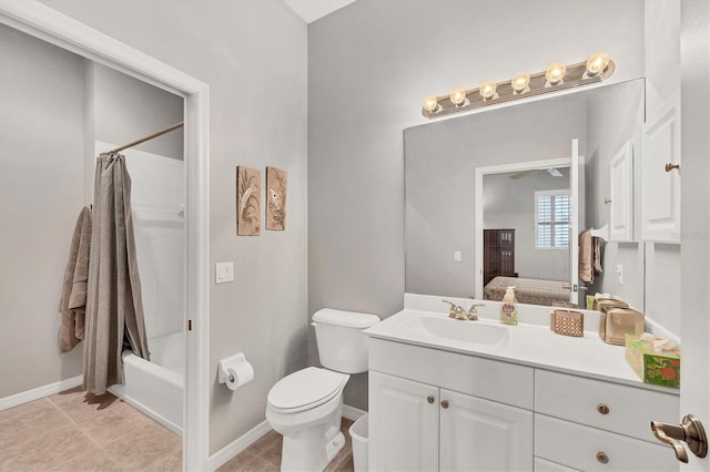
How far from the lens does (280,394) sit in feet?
5.29

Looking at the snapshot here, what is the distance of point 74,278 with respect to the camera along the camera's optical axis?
7.97ft

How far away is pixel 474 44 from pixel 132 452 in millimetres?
3108

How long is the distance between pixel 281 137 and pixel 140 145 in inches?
60.3

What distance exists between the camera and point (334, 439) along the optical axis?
1880 millimetres

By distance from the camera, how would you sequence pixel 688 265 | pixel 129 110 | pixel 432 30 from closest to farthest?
pixel 688 265, pixel 432 30, pixel 129 110

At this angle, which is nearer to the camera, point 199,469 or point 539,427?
point 539,427

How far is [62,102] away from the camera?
2.55 metres

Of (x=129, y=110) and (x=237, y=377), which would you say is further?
(x=129, y=110)

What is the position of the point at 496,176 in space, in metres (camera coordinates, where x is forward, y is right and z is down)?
(1.73, 0.79, -0.33)

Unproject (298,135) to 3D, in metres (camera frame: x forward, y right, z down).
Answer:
(2.34, -0.42, -0.75)

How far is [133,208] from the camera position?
274 cm

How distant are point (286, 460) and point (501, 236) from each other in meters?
1.66

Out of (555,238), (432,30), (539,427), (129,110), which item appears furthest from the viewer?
(129,110)

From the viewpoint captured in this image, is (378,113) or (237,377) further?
(378,113)

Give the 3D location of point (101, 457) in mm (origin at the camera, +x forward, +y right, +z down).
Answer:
(1804, -1466, 1280)

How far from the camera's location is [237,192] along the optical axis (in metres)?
1.86

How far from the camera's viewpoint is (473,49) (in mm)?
1793

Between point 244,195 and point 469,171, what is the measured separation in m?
1.34

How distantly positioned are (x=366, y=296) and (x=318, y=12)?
2099 millimetres

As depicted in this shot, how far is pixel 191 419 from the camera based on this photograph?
5.44 ft

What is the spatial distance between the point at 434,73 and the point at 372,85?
0.43m

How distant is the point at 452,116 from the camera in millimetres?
1862
